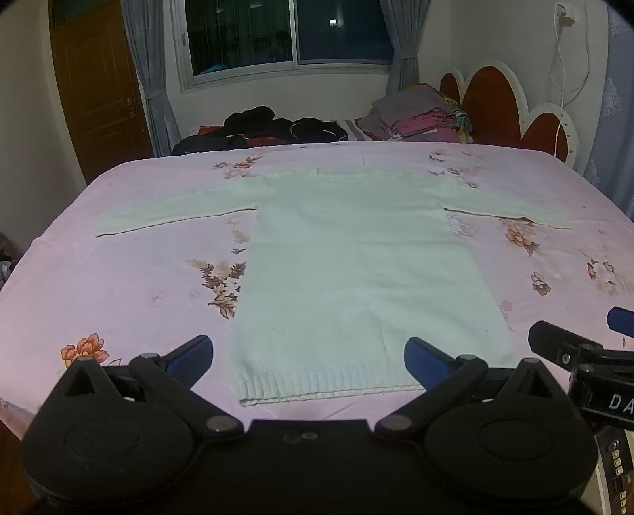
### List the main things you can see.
I can see a bed with a floral sheet, a pale sweater, piles of cloth, a headboard, a window, curtains and a door.

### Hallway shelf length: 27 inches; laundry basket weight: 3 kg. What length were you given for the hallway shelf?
27 inches

### Give the depth of the pink flowered bedsheet near (138, 285) relative to the camera. (in inches) Digits only.
16.6

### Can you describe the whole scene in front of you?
A pale long-sleeved sweater is spread flat on a bed covered with a pink floral sheet, with my dark gripper in the foreground. Behind it are piles of folded and crumpled cloth, a scalloped headboard and a window with grey curtains. A brown door stands at the left of the room.

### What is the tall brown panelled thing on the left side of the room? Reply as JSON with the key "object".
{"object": "door"}

